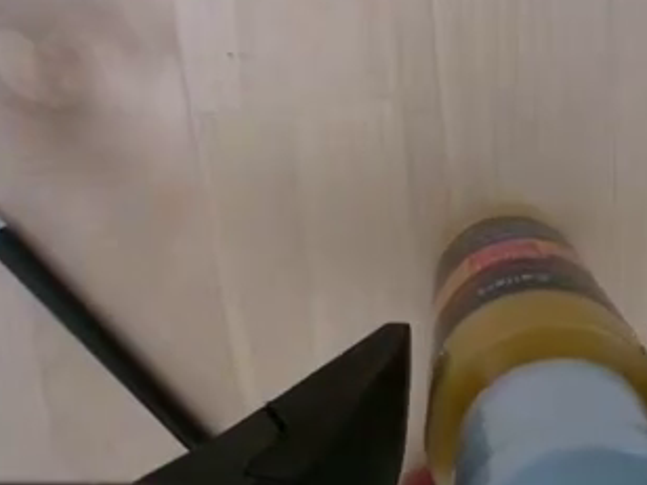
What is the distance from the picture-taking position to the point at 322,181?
159mm

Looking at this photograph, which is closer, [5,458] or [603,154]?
[603,154]

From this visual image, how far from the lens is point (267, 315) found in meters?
0.169

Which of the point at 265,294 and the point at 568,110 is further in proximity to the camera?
the point at 265,294

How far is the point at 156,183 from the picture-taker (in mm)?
165

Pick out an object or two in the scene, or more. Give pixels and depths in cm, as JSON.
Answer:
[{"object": "white cap", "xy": [528, 374], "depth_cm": 7.3}]

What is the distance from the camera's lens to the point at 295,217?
0.162 meters

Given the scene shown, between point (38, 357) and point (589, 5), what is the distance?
0.503ft

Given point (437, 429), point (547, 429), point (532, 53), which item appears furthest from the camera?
point (532, 53)

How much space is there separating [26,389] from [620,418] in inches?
6.18

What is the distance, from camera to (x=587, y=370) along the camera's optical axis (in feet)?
0.236

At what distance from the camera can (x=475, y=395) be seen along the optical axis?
80mm

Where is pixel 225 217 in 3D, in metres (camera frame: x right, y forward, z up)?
(-0.021, 0.165, 0.006)

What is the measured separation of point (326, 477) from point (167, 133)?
0.369 ft

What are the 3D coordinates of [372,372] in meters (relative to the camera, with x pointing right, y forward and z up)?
(0.006, 0.085, -0.016)

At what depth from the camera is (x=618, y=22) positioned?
14.0 cm

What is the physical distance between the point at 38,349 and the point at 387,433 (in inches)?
4.70

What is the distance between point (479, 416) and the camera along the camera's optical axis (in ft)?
0.240
